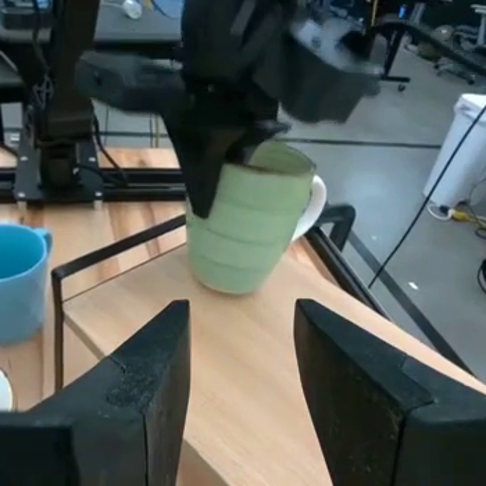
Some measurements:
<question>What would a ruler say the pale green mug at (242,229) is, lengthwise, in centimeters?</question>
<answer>Roughly 12.3 centimeters.</answer>
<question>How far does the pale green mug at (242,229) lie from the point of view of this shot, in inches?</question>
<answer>Maybe 12.3 inches.</answer>
